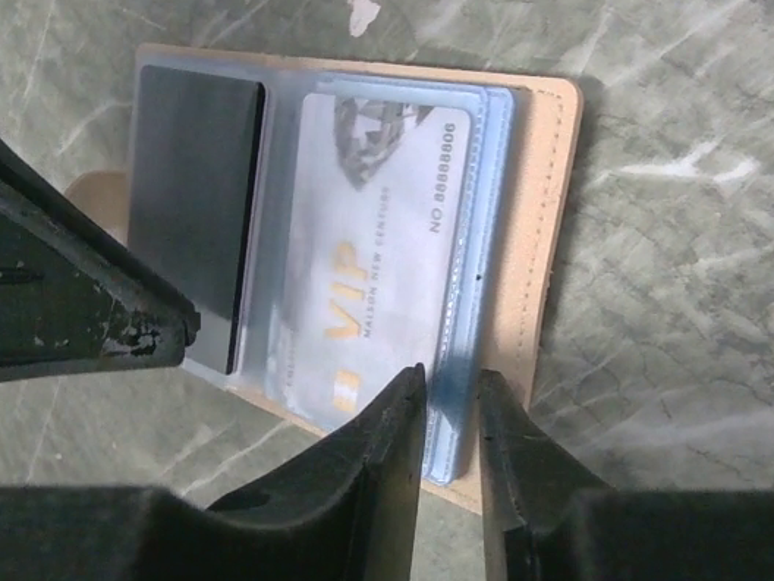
I need to line up with the credit card near (383, 150). How far sideways?

left by 1.7 centimetres

Would the credit card near (383, 150) remain out ahead of the end effector after it moves 3 centimetres forward?

yes

